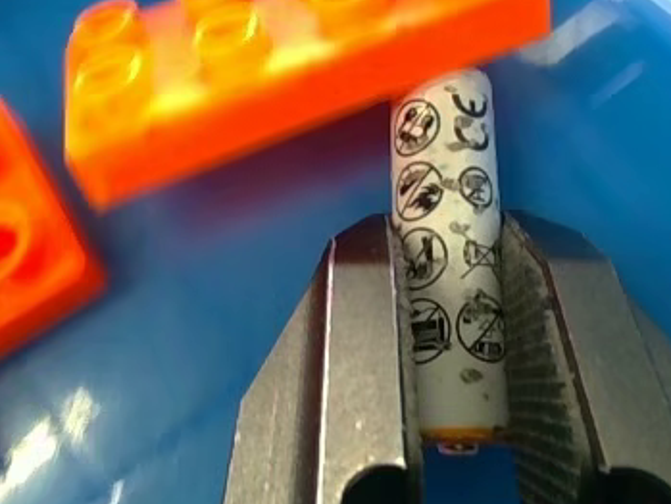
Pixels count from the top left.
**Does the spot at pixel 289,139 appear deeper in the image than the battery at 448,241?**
Yes.

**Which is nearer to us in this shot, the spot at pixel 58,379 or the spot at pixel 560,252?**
spot at pixel 560,252

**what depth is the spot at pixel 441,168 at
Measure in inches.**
3.6

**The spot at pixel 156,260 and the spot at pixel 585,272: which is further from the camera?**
spot at pixel 156,260

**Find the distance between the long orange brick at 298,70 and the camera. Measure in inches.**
3.8

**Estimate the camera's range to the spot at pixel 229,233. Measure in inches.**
4.3

